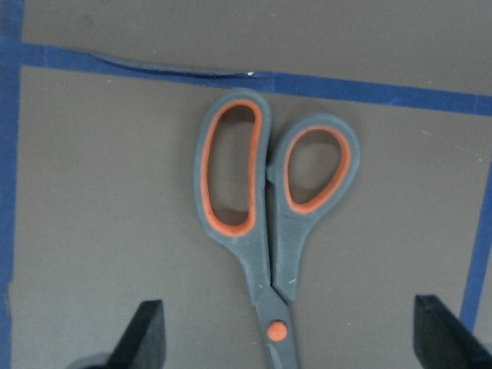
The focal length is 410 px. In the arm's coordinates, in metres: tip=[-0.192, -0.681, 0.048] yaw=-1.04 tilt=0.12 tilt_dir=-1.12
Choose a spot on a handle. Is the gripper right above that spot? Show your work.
Handle: pixel (245, 240)
Where the gripper would land: (271, 268)
Gap right in the picture ≈ -0.012 m
Gap up in the picture ≈ 0.015 m
Picture right, in the arm's axes = (cos(yaw), sin(yaw)) = (cos(-1.04), sin(-1.04)) = (0.506, -0.862)
Picture up, in the arm's axes = (-sin(yaw), cos(yaw)) = (0.862, 0.506)
Move = gap right * picture right + gap up * picture up = -0.012 * (0.506, -0.862) + 0.015 * (0.862, 0.506) = (0.007, 0.018) m
Target = tip + move = (-0.192, -0.681) + (0.007, 0.018) = (-0.185, -0.663) m
Length of the move = sqrt(0.007^2 + 0.018^2) = 0.019 m
Lined up (within 0.02 m)? 0.019 < 0.02, so yes
